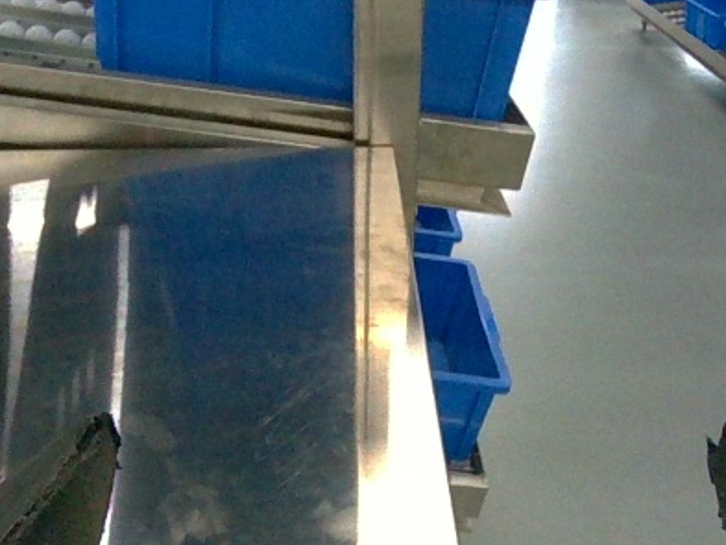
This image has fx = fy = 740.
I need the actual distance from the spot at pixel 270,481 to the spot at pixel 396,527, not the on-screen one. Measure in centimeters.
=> 6.7
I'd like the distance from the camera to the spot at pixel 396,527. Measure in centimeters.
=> 34.0
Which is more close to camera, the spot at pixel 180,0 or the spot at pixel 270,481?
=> spot at pixel 270,481
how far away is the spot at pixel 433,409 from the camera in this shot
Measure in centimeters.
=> 41.2
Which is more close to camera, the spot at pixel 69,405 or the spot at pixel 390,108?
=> spot at pixel 69,405
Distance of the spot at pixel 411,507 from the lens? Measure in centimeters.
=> 35.2
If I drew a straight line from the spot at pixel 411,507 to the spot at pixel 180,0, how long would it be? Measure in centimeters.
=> 61.2
